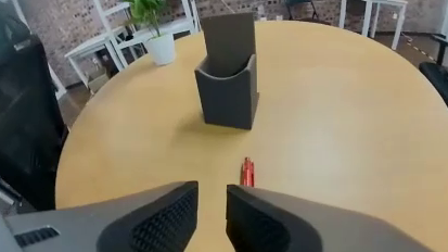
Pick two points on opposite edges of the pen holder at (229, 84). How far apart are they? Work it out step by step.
Physical span ≈ 17.3 cm
Opposite edges: (224, 15), (227, 126)
Span in the image = sqrt((227 - 224)^2 + (126 - 15)^2) = 111 px
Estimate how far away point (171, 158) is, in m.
0.240
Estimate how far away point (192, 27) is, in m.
1.652
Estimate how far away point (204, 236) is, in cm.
14.9
